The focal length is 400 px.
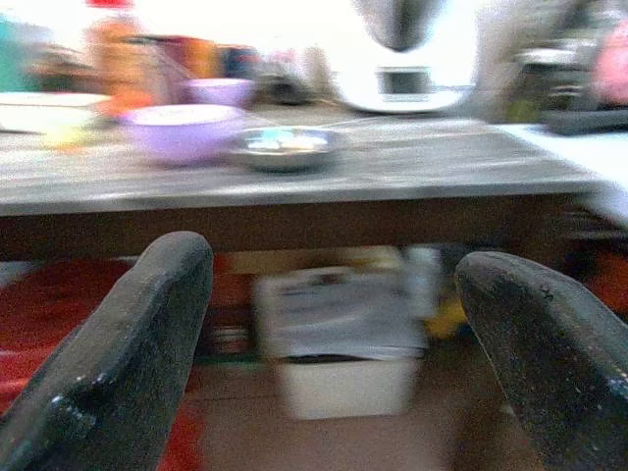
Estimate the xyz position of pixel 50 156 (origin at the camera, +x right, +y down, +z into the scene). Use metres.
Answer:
(-0.394, -0.115, 0.582)

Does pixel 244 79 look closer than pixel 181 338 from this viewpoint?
No

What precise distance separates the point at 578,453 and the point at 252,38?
3.506ft

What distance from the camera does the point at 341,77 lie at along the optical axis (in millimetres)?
808

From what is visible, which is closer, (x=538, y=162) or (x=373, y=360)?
(x=538, y=162)

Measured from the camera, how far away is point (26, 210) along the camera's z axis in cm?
42.8

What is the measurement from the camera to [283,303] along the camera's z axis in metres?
0.972

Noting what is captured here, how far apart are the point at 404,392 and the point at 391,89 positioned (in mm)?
703

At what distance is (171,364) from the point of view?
74 millimetres

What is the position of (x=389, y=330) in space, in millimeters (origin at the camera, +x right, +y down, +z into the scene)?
(161, 217, 899)

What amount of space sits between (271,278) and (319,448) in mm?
416

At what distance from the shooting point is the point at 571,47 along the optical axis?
0.823 meters

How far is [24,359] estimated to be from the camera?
0.592 metres

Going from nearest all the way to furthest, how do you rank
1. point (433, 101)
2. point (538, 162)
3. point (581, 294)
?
point (581, 294) < point (538, 162) < point (433, 101)

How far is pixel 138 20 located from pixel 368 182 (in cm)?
82.1

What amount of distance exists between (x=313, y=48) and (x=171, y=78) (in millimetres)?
366

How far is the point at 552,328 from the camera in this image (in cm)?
7.0

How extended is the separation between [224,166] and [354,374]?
61.9 centimetres

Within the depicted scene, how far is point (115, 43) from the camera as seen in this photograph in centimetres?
86.8

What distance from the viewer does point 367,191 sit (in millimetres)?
450

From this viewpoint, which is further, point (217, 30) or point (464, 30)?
point (217, 30)

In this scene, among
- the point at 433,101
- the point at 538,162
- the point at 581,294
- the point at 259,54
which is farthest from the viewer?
the point at 259,54

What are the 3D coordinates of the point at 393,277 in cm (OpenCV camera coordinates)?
(20.0, 11.3, 104.7)
